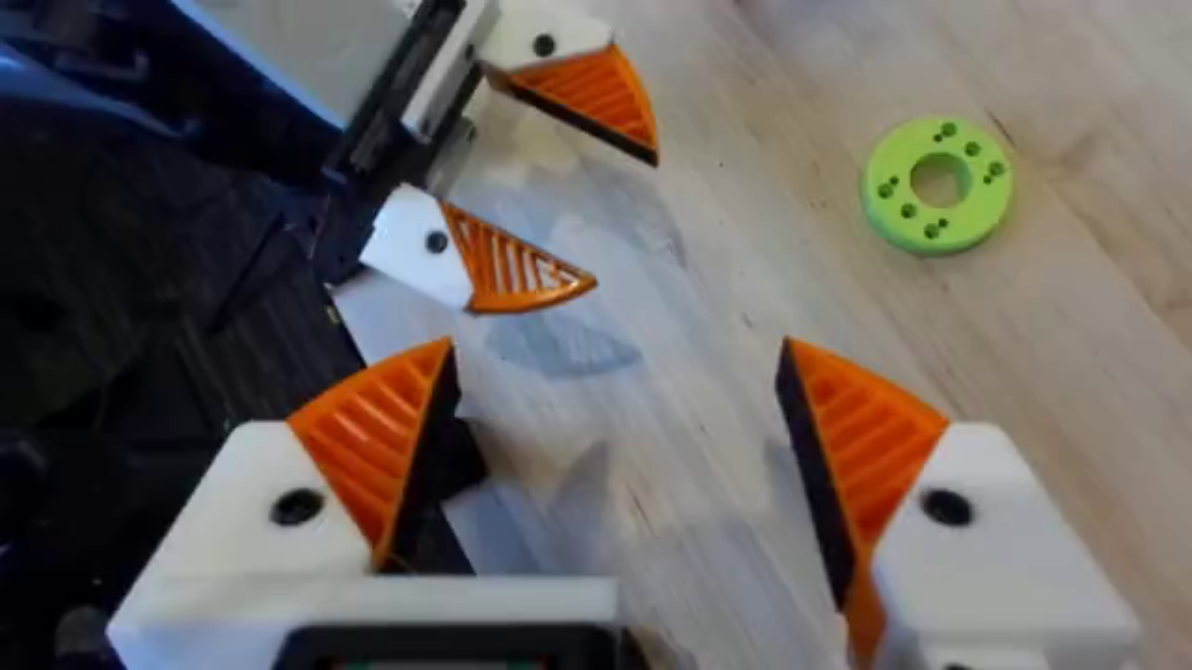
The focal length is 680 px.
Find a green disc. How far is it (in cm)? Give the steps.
Position in the image: (924, 229)
Endpoints: (861, 186), (1012, 186)
Span in pixels = 1012 - 861 = 151 px
Actual span: about 9.1 cm
Distance = focal length * actual span / span in pixels = 680 * 9.1 / 151 = 41.0 cm
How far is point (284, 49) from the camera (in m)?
0.26
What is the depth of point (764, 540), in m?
0.43
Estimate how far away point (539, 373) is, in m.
0.46
